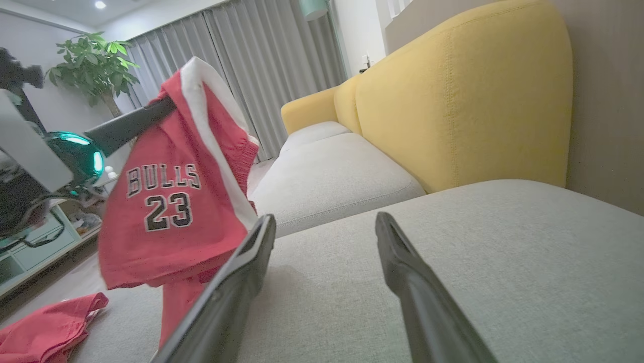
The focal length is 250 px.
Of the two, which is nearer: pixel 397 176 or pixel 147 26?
pixel 397 176

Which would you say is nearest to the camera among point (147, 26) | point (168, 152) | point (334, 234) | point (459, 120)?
point (168, 152)

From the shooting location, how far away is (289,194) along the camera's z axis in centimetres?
73.1

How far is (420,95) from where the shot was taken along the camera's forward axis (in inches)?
24.04

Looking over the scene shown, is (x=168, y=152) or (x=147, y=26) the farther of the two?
(x=147, y=26)

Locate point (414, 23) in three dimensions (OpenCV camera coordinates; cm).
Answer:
(44.5, -86.5, 118.2)

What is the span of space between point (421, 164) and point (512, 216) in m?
0.389

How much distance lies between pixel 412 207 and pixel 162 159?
1.232 ft

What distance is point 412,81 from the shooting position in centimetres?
64.3

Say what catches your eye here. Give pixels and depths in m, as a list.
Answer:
- plant [93, 61]: 2.356 m
- garment [171, 201]: 0.216 m

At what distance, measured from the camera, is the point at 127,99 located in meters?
3.231

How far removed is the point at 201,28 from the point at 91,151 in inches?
152.46

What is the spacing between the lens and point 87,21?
2.798 meters

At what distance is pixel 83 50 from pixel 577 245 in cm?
383.0

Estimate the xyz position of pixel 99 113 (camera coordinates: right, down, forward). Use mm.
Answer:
(-2573, -1024, 2774)

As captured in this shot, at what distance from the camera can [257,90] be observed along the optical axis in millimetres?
3385

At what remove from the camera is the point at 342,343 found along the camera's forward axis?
226 millimetres

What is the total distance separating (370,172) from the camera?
73.6 cm
